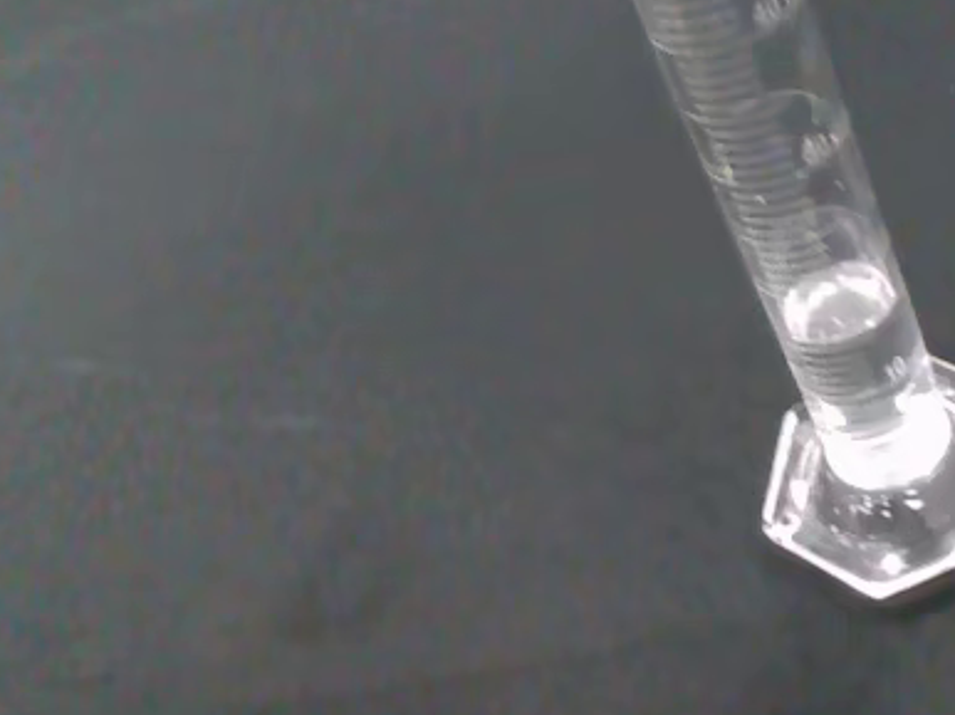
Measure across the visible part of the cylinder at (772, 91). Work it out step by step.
Physical size ≈ 2.5 cm
Opposite edges: (687, 126), (829, 68)
Size in pixels = sqrt((829 - 687)^2 + (126 - 68)^2) = 153 px
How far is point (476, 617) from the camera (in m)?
0.339
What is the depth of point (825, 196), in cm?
25.7
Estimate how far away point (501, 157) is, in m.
0.461
